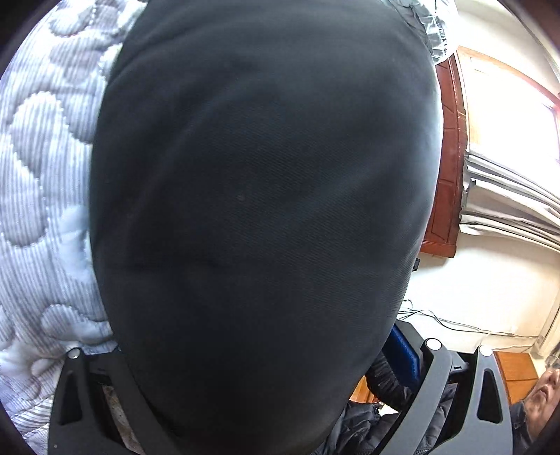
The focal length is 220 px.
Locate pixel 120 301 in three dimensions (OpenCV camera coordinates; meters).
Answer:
(-0.051, 0.021, 0.052)

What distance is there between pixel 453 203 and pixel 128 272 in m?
1.334

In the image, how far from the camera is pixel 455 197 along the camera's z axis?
0.888m

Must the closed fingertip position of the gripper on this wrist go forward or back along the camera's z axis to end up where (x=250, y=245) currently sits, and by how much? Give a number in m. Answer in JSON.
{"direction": "back", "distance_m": 0.079}

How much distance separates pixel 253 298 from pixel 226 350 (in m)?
0.019

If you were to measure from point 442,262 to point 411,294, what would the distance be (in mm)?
277

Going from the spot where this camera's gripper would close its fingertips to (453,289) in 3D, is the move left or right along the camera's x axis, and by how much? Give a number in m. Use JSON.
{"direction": "right", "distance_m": 1.041}

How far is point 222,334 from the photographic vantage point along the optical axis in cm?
5.4

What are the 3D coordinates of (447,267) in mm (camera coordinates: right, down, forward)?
(992, 183, 973)

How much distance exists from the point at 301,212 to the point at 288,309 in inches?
1.01

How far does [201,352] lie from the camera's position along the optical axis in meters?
0.054

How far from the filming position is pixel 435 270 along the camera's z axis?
3.341 ft

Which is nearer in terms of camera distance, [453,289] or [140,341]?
[140,341]

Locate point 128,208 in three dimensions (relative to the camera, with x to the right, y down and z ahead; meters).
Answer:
(-0.042, -0.008, 0.048)

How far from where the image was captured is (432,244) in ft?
3.101

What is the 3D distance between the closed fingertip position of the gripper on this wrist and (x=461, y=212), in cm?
125.0

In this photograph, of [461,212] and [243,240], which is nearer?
[243,240]

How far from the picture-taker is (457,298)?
91.9 cm

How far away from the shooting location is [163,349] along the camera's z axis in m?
0.053

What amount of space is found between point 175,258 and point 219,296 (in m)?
0.015

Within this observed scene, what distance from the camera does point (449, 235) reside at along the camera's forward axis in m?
0.927

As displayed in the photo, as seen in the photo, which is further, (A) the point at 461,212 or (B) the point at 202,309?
(A) the point at 461,212

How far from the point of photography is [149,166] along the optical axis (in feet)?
0.150

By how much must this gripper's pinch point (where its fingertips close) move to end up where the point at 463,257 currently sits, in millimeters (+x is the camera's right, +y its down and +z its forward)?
(1081, 90, 780)

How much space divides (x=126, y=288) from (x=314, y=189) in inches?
2.42
